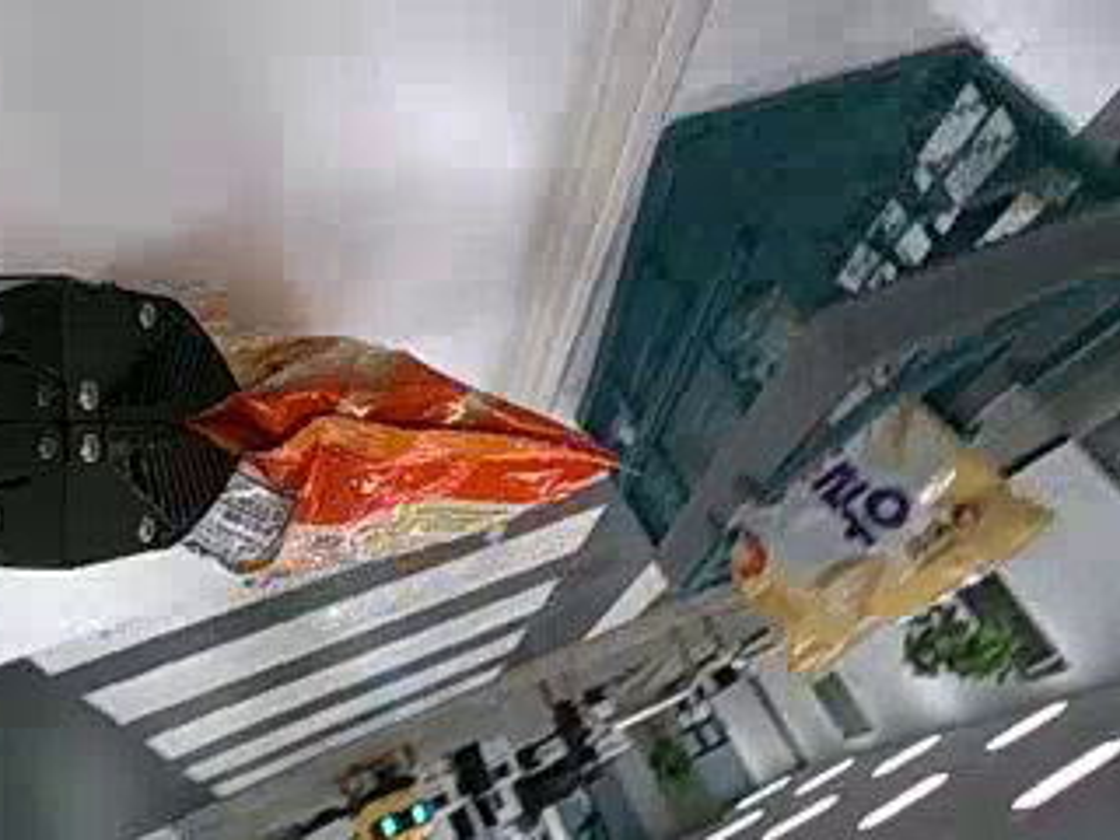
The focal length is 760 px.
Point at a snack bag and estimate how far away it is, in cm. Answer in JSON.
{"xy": [901, 519], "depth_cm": 47.2}
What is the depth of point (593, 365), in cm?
54.4
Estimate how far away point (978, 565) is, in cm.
46.6
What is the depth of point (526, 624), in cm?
497.0
